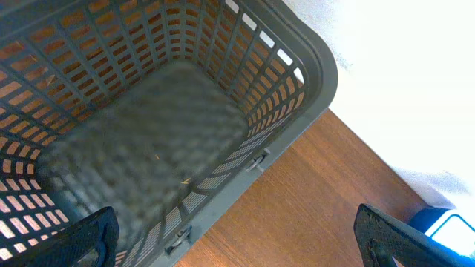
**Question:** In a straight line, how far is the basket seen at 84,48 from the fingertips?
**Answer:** approx. 34.6 cm

